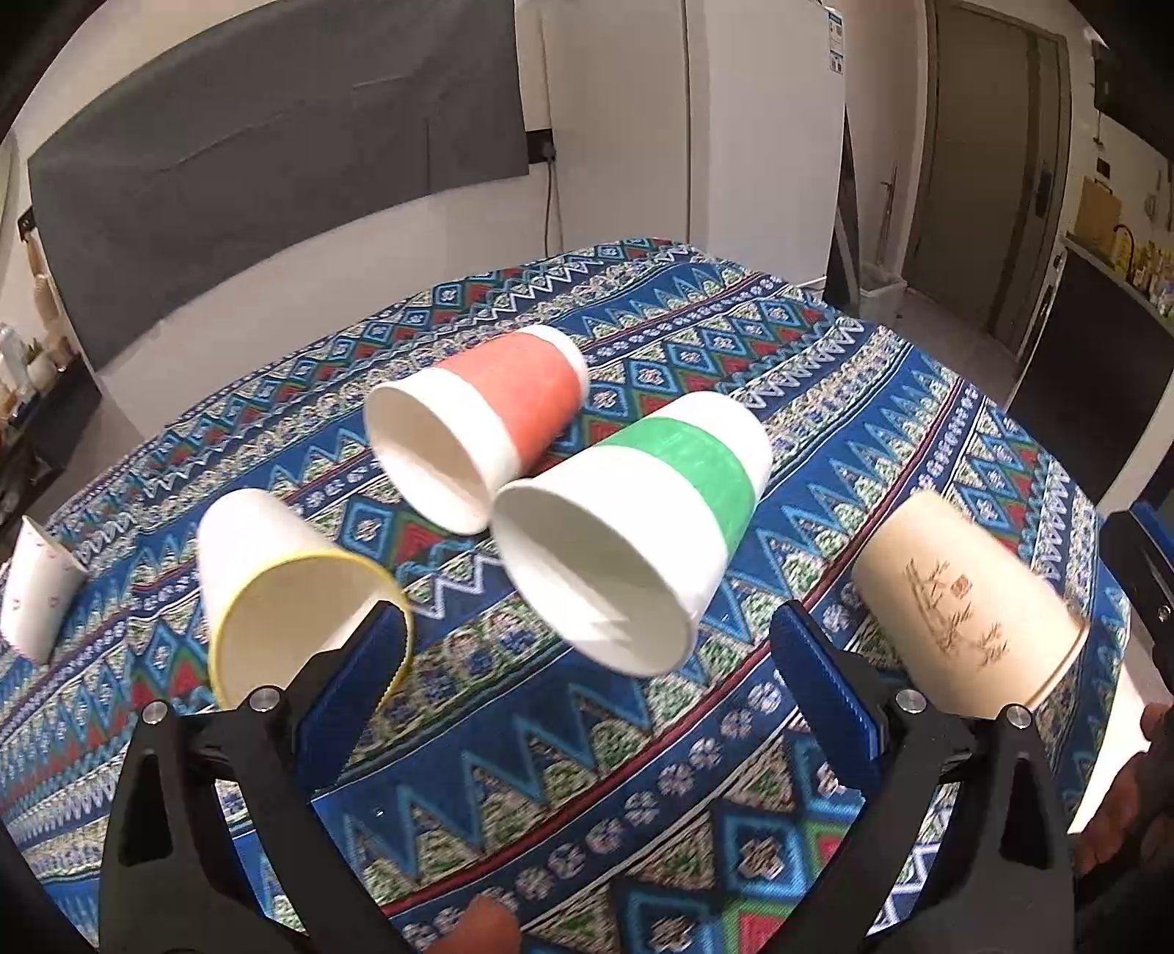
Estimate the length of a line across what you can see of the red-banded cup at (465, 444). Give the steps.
Physical size ≈ 10.3 cm
Endpoints: (388, 476), (586, 394)
Apparent size = sqrt((586 - 388)^2 + (476 - 394)^2) = 214 px
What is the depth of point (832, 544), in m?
0.18
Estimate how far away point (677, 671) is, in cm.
14.7
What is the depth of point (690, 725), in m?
0.13
